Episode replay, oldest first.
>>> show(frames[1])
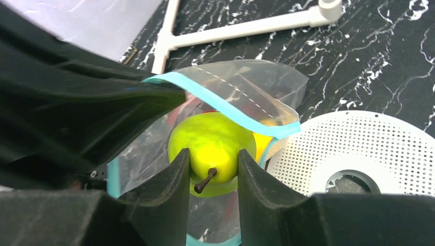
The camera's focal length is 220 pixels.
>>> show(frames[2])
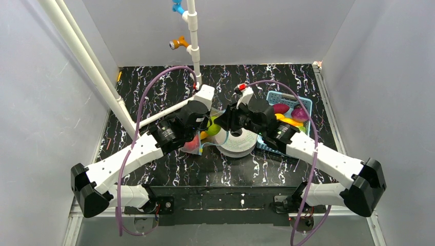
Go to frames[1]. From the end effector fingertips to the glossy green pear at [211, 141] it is 0.5 inches.
